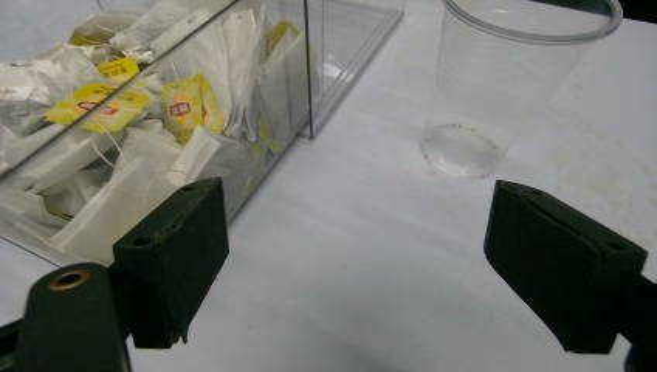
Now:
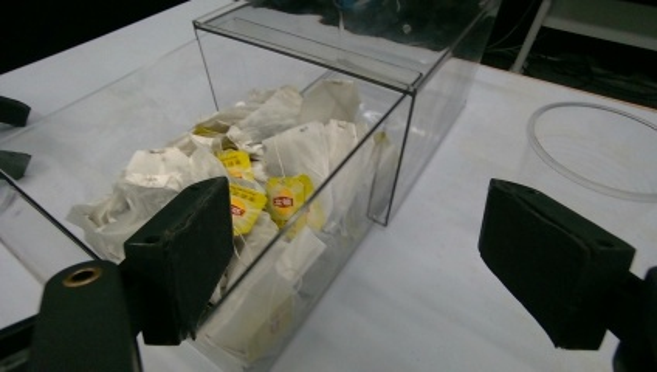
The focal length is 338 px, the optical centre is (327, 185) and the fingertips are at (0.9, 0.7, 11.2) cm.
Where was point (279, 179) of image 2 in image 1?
[173, 83]
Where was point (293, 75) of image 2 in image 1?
out of view
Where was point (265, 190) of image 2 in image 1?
[159, 99]
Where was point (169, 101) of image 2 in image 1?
[42, 13]
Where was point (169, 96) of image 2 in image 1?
[43, 9]
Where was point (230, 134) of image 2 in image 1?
[113, 40]
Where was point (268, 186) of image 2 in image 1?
[163, 95]
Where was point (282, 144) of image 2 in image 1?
[171, 42]
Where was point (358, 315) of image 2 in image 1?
[280, 230]
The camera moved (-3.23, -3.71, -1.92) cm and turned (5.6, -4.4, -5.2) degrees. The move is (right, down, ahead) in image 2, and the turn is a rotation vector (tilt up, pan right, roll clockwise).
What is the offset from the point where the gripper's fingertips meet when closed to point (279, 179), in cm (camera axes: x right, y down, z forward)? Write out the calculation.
In image 1: (173, 83)
Lens distortion: small
Corrected for the turn = (173, 83) rotated by (-5.6, 4.4, 5.2) degrees = (215, 109)
Parallax in y = 109 - 179 = -70 px
Pixels from centre = 109 - 185 = -76 px
Depth = (focal length × move down - pixels from centre × move ahead) / parallax = (338 × (-3.71) - (-76) × (-1.92)) / (-70) = (-1253.98 - 145.92) / (-70) = -1399.9 / (-70) = 20.0 cm
Right of the camera = (x - centre x) × depth / focal length = (279 - 327) × 20.0 / 338 = -2.8 cm
Down from the camera = (y - centre y) × depth / focal length = (179 - 185) × 20.0 / 338 = -0.4 cm
From the fingertips = (right, down, depth) - fingertips = (-2.8, -0.4, 20.0) - (0.9, 0.7, 11.2) = (-3.7, -1.1, 8.8) cm
Is that point where the fingertips would close? no
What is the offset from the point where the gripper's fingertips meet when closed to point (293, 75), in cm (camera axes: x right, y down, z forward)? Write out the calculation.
In image 1: out of view, so can't triangulate
Estimated depth ≈ 23.1 cm
Right of the camera = (x - centre x) × depth / focal length = (293 - 327) × 23.1 / 338 = -2.3 cm
Down from the camera = (y - centre y) × depth / focal length = (75 - 185) × 23.1 / 338 = -7.5 cm
From the fingertips = (right, down, depth) - fingertips = (-2.3, -7.5, 23.1) - (0.9, 0.7, 11.2) = (-3.2, -8.2, 11.9) cm
Is that point where the fingertips would close? no
